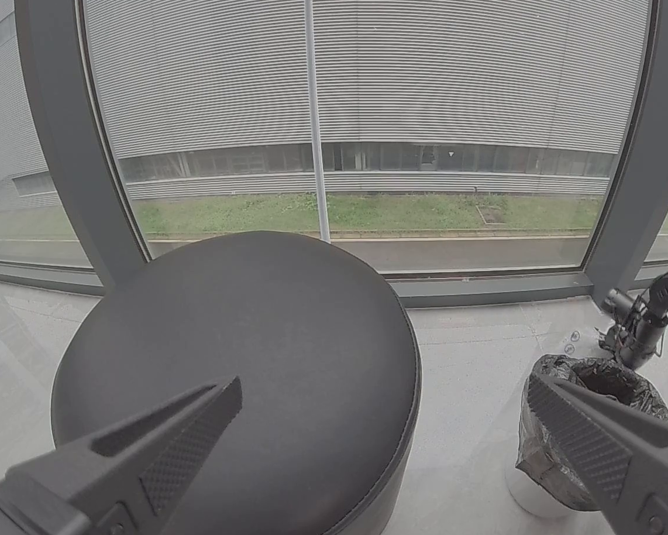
Estimate depth: the spot at <268, 21>.
Options: 24.7cm | 12.1cm | 50.2cm | 102.2cm
Answer: 50.2cm
If I'm looking through this camera, how far away is the spot at <545, 152>?
Options: 28.6cm | 59.1cm
Answer: 59.1cm
how far away is the spot at <147, 185> from the camera in this shot
Options: 110.9cm | 77.7cm
Answer: 77.7cm
More than 9cm between the camera and the spot at <320, 389>?
Options: Yes | No
Answer: Yes
How far does the camera sit from the spot at <162, 189>?
Options: 155.3cm | 39.2cm | 309.3cm | 78.0cm
Answer: 78.0cm
